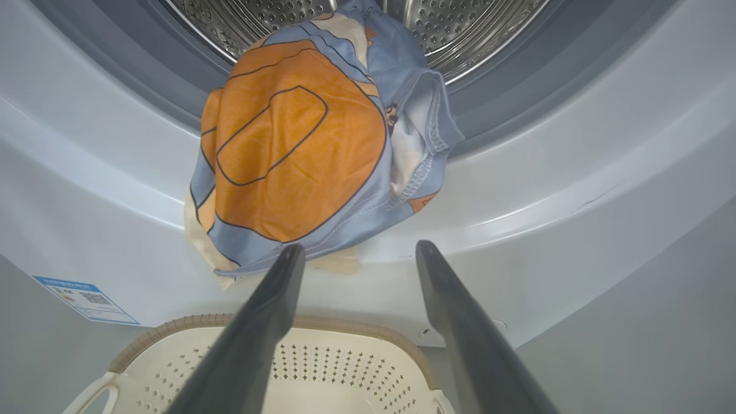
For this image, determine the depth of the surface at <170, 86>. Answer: It's 16.2 centimeters away.
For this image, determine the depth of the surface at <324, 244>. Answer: It's 15.2 centimeters away.
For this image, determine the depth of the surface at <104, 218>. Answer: It's 19.6 centimeters away.
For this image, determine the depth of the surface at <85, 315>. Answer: It's 31.0 centimeters away.
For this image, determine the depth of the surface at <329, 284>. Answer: It's 26.1 centimeters away.
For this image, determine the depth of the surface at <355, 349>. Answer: It's 28.9 centimeters away.
